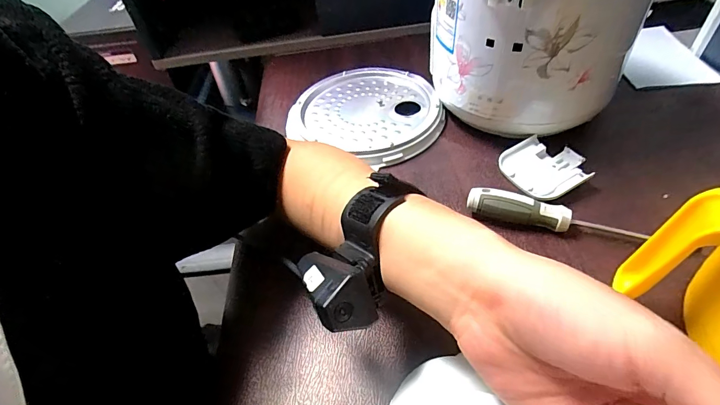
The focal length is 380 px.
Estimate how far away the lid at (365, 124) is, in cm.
49.3
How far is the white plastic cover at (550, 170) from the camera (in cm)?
39.4
